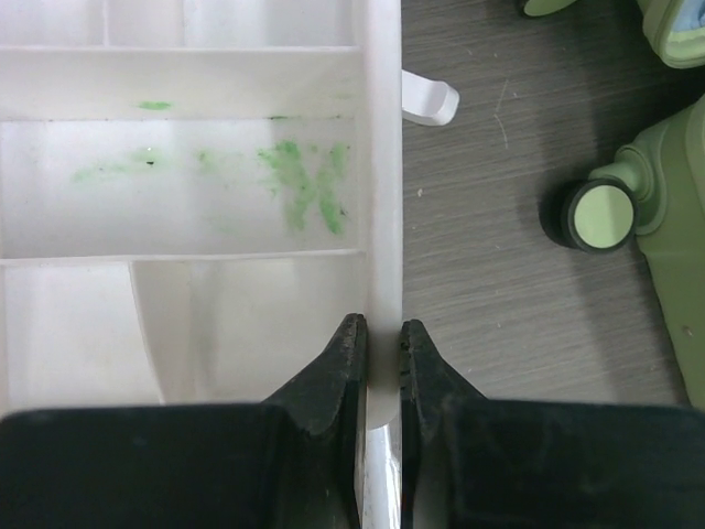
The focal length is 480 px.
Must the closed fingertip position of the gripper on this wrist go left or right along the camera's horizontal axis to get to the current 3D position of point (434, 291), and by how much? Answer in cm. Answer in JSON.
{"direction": "right", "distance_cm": 5.7}

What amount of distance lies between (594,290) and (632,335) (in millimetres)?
51

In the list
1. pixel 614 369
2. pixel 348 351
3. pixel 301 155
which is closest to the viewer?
pixel 348 351

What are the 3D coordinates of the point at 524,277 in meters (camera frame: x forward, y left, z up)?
(0.377, -0.140, -0.010)

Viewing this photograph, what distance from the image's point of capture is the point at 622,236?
0.330m

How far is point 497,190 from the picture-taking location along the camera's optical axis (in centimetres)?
37.7

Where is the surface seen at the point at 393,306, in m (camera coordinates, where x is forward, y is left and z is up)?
(0.132, -0.012, -0.012)

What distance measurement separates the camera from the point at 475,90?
1.234ft

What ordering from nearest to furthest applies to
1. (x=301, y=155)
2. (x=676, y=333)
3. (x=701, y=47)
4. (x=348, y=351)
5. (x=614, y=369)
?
(x=348, y=351)
(x=301, y=155)
(x=701, y=47)
(x=676, y=333)
(x=614, y=369)

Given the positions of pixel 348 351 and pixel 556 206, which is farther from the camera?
pixel 556 206

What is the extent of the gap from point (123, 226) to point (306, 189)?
76 mm

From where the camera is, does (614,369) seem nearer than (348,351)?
No

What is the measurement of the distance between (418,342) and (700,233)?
0.268 meters

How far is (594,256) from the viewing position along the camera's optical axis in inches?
14.84

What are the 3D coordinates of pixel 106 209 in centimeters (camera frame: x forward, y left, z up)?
(20.2, 10.0, 2.2)

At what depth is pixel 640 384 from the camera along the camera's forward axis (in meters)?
0.377

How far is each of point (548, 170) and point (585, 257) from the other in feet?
0.255

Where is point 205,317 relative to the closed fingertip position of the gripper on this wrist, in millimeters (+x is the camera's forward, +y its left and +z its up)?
(50, 69, -3)

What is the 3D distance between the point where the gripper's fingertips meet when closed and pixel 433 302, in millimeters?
235

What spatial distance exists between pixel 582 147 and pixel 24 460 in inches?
16.44

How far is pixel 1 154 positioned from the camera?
0.672 ft

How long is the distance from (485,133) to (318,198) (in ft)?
0.749

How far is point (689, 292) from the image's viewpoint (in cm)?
31.4

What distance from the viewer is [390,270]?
0.131 metres

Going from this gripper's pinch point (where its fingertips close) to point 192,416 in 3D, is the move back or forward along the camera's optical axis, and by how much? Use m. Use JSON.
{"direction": "back", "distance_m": 0.114}

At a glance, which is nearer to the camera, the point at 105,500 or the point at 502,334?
the point at 105,500

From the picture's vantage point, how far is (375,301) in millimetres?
131
